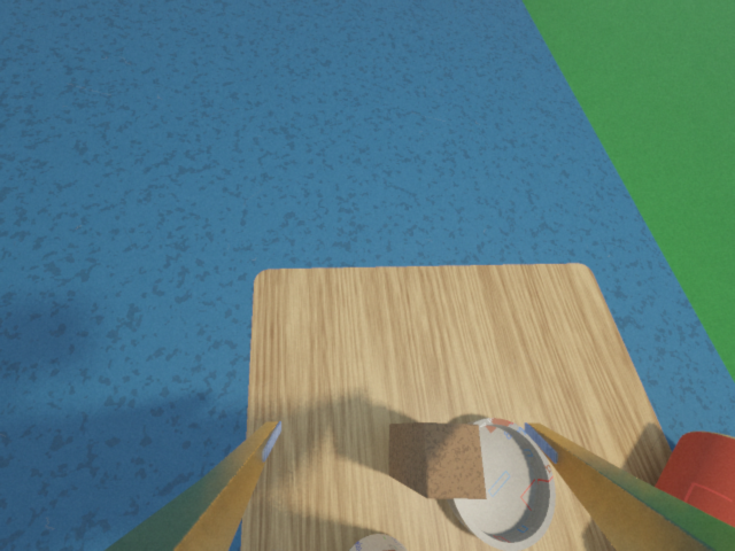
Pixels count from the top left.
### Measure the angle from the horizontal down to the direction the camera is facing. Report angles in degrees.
63 degrees

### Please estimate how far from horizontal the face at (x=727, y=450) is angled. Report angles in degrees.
56 degrees

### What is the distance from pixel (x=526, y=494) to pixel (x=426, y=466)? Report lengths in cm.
13.2 centimetres

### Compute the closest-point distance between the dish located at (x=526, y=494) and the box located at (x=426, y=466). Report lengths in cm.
0.7 centimetres

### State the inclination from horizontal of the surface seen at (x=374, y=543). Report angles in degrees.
90 degrees

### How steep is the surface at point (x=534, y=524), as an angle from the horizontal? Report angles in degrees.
87 degrees

